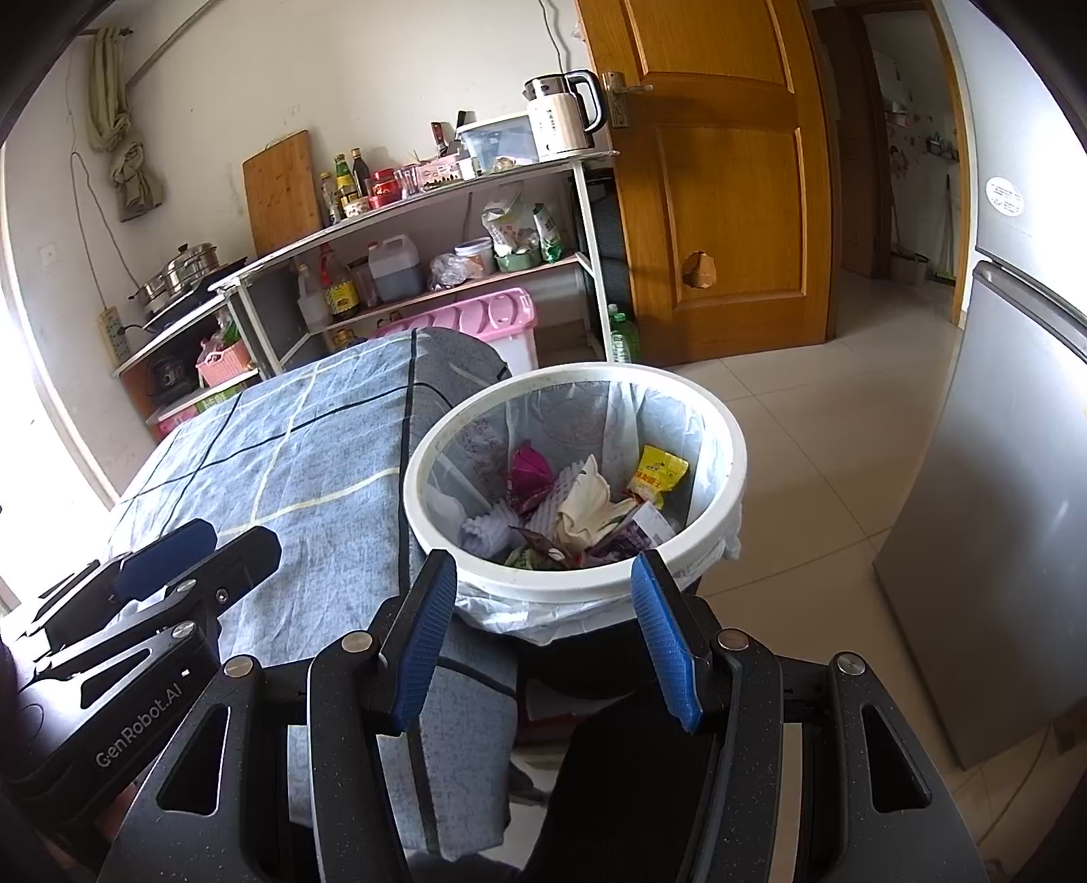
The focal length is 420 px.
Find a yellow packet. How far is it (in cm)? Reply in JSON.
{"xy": [658, 473], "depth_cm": 36.0}
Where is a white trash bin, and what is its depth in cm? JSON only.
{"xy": [598, 409], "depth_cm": 39.0}
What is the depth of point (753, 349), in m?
1.310
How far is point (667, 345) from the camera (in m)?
1.294
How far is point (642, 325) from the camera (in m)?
1.257
